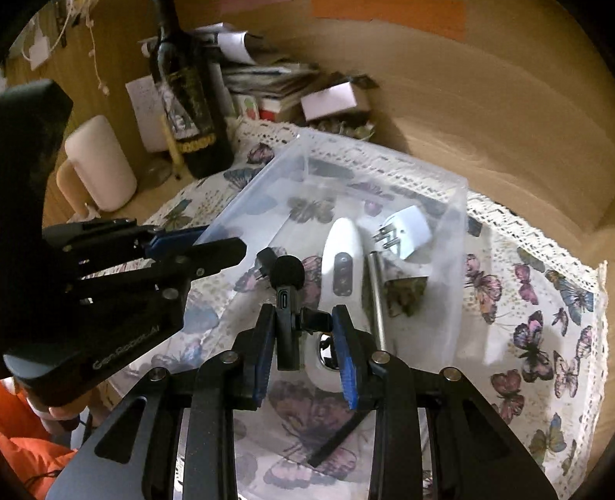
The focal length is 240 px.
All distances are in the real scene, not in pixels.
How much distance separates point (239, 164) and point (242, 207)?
18.9 centimetres

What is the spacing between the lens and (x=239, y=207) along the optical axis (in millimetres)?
162

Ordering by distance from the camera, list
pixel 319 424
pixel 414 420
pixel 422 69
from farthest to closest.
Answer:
pixel 422 69, pixel 319 424, pixel 414 420

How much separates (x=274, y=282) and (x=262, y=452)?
12.4 cm

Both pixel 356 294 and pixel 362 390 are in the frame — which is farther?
pixel 356 294

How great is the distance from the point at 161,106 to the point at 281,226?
0.979 feet

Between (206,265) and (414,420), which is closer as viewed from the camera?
(414,420)

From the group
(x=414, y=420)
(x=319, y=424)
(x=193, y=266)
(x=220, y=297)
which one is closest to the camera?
(x=414, y=420)

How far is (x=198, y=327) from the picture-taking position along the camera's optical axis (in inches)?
6.99

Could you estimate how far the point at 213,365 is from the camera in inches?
2.76

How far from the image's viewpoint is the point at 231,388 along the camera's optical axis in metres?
0.065

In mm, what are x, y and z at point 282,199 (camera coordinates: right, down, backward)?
(-28, -56, -262)

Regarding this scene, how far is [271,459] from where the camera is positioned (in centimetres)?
11.7

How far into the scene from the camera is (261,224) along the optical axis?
24.0 cm

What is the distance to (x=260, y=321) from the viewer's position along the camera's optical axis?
102mm

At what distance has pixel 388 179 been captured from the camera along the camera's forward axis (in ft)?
0.852

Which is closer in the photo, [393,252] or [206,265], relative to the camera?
[206,265]

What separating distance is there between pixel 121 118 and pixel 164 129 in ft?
0.303

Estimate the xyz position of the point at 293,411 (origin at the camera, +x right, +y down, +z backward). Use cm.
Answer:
(-0.9, 11.3, -13.9)

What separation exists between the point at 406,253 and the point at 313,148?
0.448 ft

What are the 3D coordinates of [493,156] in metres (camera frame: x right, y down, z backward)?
(0.260, -0.132, -0.239)

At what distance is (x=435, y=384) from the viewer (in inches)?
2.53

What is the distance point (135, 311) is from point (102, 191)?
33.1 cm
